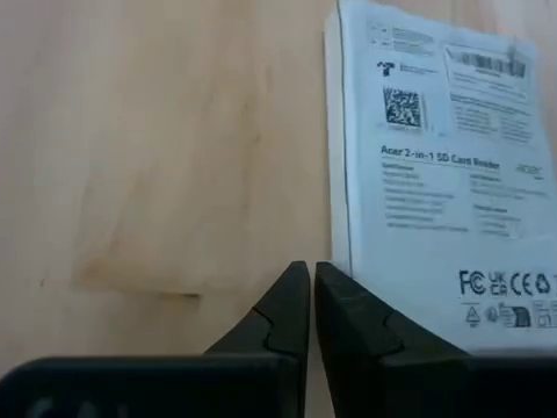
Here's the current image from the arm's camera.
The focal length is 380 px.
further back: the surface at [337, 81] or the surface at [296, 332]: the surface at [337, 81]
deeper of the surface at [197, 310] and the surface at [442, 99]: the surface at [442, 99]
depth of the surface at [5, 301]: 0.093 m
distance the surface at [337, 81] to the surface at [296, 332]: 0.098 m
